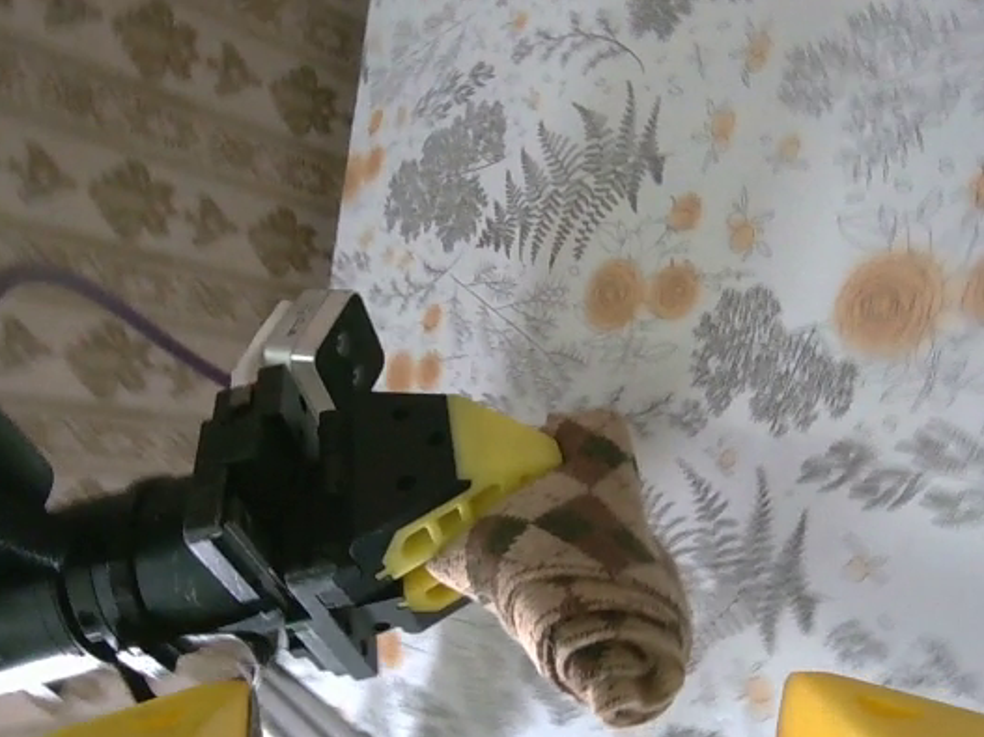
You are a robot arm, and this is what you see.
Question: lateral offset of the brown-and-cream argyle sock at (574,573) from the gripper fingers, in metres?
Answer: Right: 0.015 metres

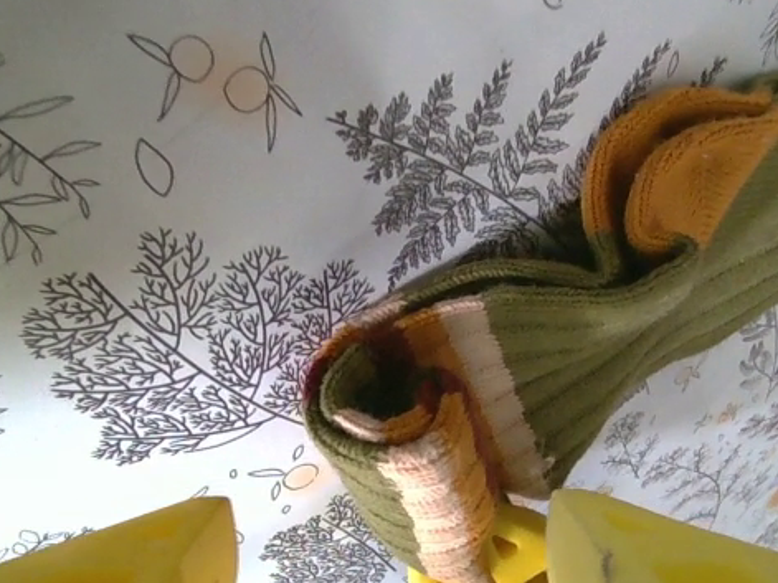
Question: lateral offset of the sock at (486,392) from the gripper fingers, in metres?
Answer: Right: 0.021 metres

